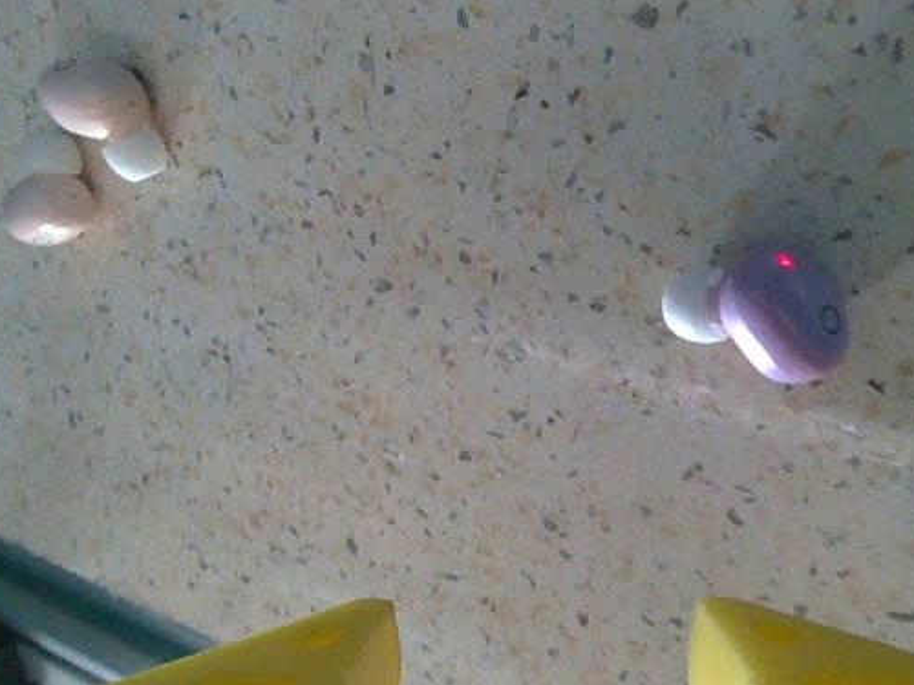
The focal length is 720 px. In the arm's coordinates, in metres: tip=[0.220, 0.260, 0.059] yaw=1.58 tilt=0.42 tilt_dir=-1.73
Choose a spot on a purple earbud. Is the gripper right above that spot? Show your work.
Purple earbud: at (777, 313)
Spot straight below the gripper: (647, 461)
Offset right in the picture ≈ 0.021 m
Offset up in the picture ≈ 0.036 m
Picture right, in the arm's axes = (cos(yaw), sin(yaw)) = (cos(1.58), sin(1.58)) = (-0.009, 1.000)
Picture up, in the arm's axes = (-sin(yaw), cos(yaw)) = (-1.000, -0.009)
Move = offset right · picture right + offset up · picture up = 0.021 · (-0.009, 1.000) + 0.036 · (-1.000, -0.009) = (-0.036, 0.021) m
New position = tip + move = (0.220, 0.260) + (-0.036, 0.021) = (0.184, 0.281) m
Length of the move = √((-0.036)² + 0.021²) = 0.042 m
Lined up (within 0.02 m)? 0.042 ≥ 0.02, so no
